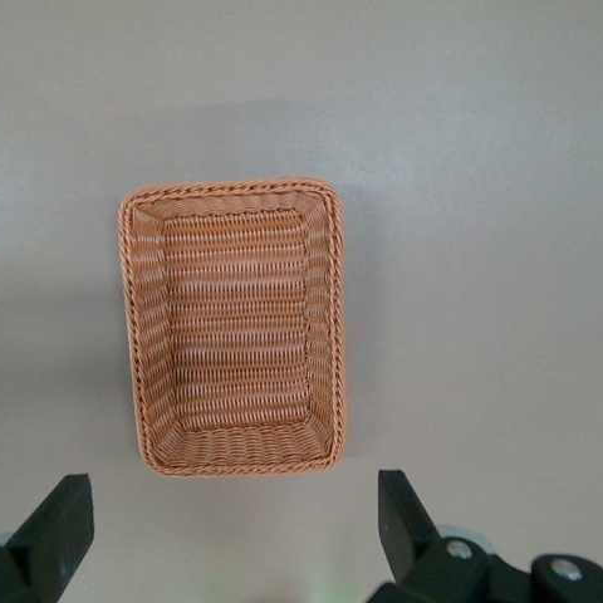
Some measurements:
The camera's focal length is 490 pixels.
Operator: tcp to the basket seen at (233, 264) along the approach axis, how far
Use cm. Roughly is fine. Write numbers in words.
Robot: forty-four centimetres
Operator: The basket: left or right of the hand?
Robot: left
